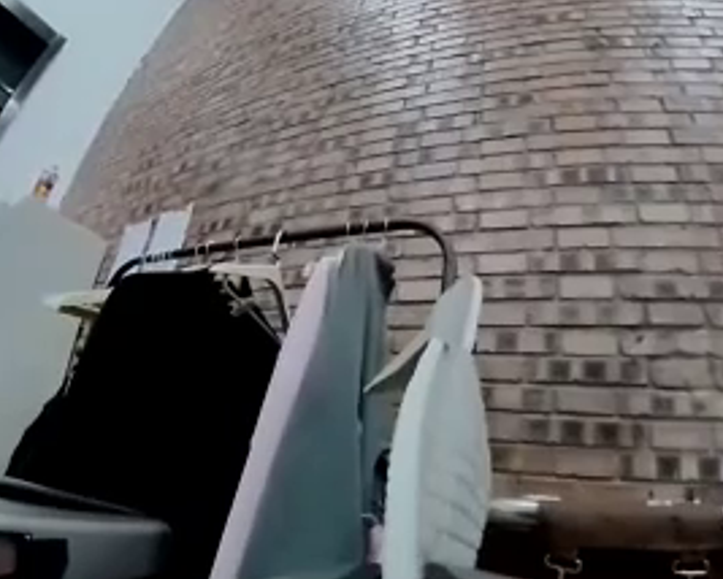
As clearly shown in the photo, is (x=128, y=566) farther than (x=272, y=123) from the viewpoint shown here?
No

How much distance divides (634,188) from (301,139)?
1.049 metres

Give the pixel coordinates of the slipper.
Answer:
[423,477]

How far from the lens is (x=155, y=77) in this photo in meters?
2.525

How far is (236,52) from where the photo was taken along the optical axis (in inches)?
81.45

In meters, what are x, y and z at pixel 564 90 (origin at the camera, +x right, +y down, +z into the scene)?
(0.555, -0.582, 1.040)

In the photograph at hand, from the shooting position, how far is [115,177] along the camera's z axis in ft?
6.723

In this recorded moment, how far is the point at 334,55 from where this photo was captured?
63.20 inches

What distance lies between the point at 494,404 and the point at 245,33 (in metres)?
2.378

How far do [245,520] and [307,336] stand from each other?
213mm

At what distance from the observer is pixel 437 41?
137.7 cm

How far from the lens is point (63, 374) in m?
1.433

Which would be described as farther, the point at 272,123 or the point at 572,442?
the point at 272,123

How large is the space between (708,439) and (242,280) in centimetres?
92.8

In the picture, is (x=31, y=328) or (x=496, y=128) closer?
(x=496, y=128)

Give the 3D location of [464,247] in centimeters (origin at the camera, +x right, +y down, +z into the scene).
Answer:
(24.0, -10.3, 94.7)

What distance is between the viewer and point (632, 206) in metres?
0.810

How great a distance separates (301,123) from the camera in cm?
145.9
